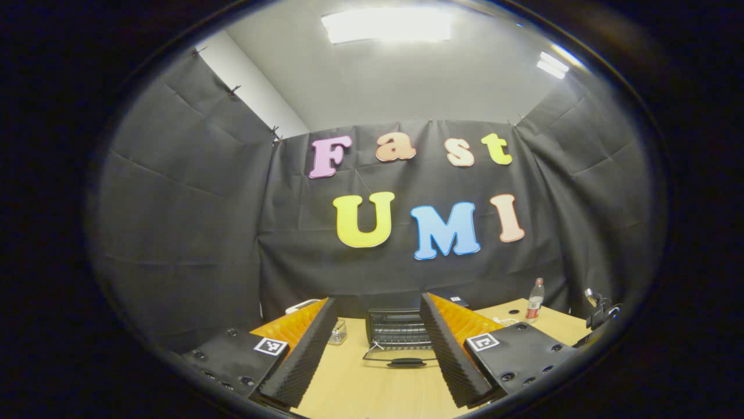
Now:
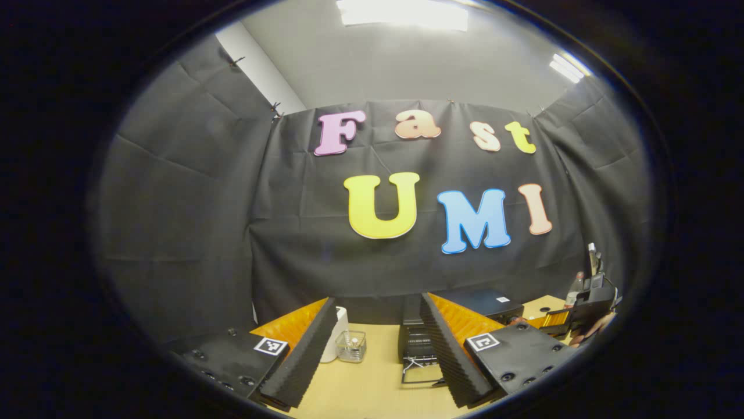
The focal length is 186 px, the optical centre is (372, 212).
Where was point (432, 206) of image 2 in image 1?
[406, 220]
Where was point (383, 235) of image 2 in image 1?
[364, 245]
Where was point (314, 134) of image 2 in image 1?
[308, 158]
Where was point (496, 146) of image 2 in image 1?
[469, 161]
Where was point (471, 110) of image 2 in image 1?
[449, 126]
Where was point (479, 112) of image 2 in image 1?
[457, 128]
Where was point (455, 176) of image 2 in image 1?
[429, 192]
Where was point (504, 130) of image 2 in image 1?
[480, 144]
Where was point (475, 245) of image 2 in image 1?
[445, 253]
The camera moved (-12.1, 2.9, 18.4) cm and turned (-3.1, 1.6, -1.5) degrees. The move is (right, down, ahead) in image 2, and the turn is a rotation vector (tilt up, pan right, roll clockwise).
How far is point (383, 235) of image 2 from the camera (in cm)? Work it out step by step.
Same point in image 1: (364, 245)
Lens distortion: small
Without the rotation = (364, 245) rotated by (3.1, -1.6, 1.5) degrees = (358, 234)
Shift in x = 358 − 383 = -25 px
Pixels from centre = 358 − 372 = -14 px
Depth = (focal length × move right − pixels from centre × move ahead) ÷ shift = (186 × (-12.1) − (-14) × 18.4) ÷ (-25) = (-2250.6 − (-257.6)) ÷ (-25) = -1993 ÷ (-25) = 79.7 cm
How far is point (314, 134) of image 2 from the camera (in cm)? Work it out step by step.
Same point in image 1: (308, 158)
Lens distortion: too large to triangulate
Depth by eye ≈ 103.9 cm
